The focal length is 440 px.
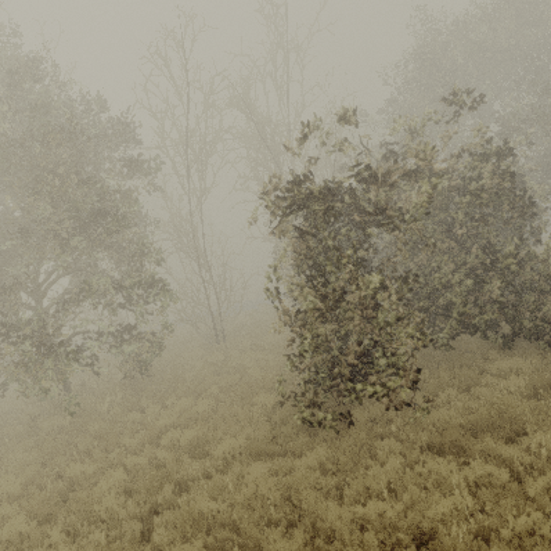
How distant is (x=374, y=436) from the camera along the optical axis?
8.54 meters

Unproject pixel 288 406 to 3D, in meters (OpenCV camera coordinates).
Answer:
(0.21, 2.82, 9.62)

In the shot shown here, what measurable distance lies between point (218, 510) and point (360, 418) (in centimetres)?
334

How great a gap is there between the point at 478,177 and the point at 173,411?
29.7 feet

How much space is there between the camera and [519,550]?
5066mm

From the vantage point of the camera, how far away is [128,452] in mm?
9940

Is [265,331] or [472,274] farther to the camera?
[265,331]

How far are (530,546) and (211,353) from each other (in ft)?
43.5

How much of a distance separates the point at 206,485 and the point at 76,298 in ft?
25.8

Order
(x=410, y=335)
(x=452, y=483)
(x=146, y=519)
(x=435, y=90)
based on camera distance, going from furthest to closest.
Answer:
(x=435, y=90) > (x=410, y=335) > (x=146, y=519) > (x=452, y=483)

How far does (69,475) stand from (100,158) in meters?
9.13

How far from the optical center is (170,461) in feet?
26.2

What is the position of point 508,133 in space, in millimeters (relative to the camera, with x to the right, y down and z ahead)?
(8893, -5516, 18807)

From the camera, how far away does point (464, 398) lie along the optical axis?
9.67 metres

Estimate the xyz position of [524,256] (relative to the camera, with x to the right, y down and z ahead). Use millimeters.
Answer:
(5740, -424, 11401)

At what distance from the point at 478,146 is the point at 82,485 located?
1066 cm

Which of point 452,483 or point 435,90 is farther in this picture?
point 435,90

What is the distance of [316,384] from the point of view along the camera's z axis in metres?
8.02

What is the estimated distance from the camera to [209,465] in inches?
325

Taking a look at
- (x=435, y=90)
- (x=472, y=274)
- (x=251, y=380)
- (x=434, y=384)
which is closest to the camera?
(x=434, y=384)

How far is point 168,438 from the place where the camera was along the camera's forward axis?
9453mm

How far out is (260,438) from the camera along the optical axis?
28.2 feet

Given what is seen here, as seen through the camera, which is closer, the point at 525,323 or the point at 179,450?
the point at 179,450
